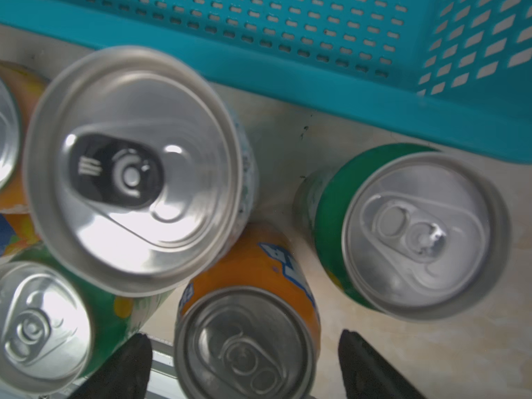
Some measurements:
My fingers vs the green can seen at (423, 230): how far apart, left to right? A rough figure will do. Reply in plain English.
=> Laterally, the green can seen at (423, 230) lies away from the gripper tips by 0.06 meters to the right.
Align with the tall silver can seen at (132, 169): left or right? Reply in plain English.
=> To grasp the tall silver can seen at (132, 169), the jaws have to slide left.
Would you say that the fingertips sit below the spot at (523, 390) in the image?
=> No.
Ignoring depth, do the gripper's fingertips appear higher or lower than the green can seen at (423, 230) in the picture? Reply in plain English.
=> The gripper's fingertips are lower in the picture.
